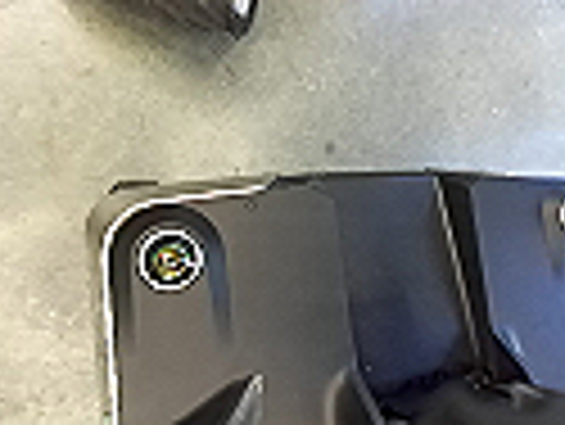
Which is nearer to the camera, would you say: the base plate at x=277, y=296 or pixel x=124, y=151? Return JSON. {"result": "base plate at x=277, y=296"}
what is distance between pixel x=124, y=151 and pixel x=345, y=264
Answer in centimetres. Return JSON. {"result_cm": 38.4}
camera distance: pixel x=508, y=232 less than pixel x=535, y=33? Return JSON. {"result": true}
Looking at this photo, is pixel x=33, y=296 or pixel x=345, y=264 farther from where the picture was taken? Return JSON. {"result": "pixel x=33, y=296"}
